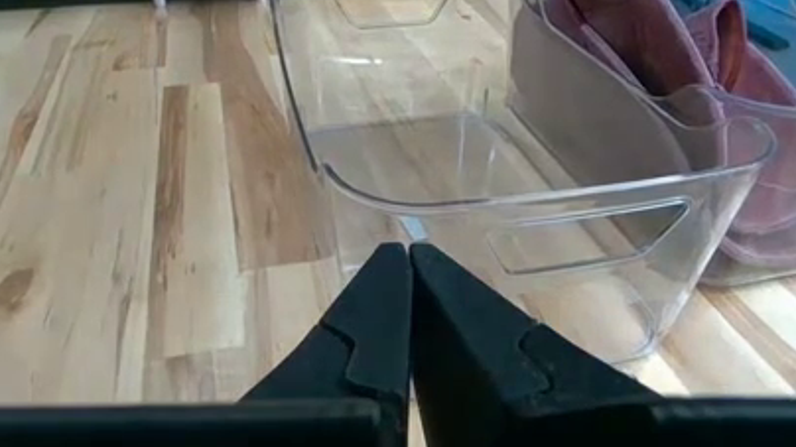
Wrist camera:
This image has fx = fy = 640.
is the pink cloth at column 668, row 52 on the gripper's right side -> yep
Determine if the end effector, advanced 10 inches along its pointing direction, would still be short of the pink cloth at column 668, row 52. -> nope
